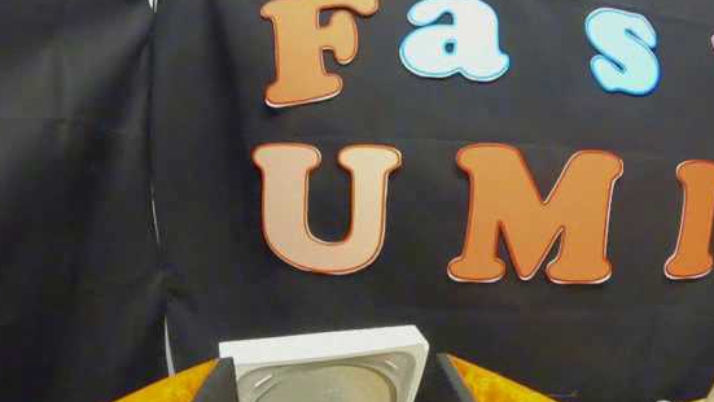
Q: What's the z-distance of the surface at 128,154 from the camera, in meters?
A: 0.913
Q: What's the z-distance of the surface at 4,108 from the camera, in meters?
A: 0.534
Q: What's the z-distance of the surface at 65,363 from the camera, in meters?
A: 0.641
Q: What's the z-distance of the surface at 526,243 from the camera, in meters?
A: 0.814
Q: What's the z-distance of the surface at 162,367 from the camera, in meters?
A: 0.978
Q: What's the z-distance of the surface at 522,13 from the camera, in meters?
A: 0.791
